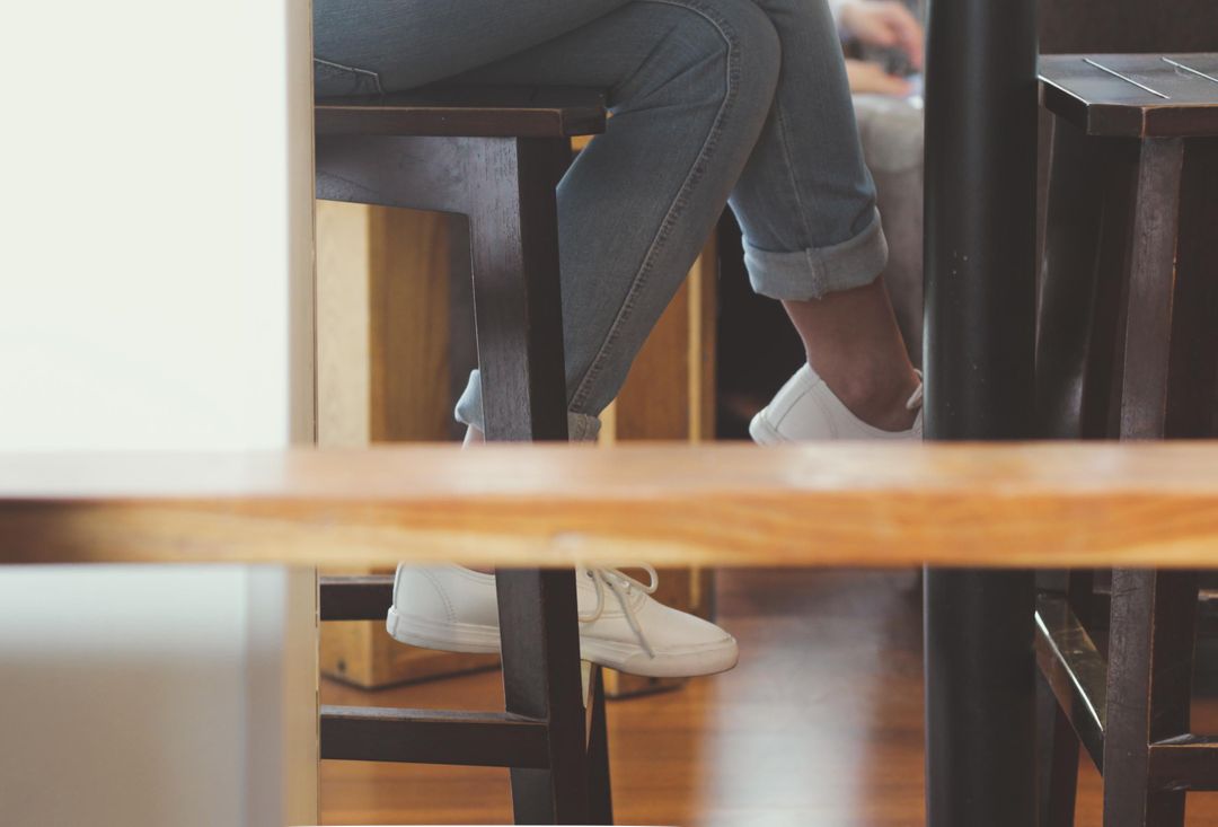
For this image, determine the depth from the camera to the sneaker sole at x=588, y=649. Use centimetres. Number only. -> 175.1
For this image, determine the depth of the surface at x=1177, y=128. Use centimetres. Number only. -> 145.1
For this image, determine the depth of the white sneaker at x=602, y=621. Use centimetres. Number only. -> 175.6
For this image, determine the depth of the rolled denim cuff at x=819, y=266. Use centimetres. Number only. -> 176.1
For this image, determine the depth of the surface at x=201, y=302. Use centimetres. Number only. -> 113.5
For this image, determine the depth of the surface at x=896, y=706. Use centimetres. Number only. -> 231.5
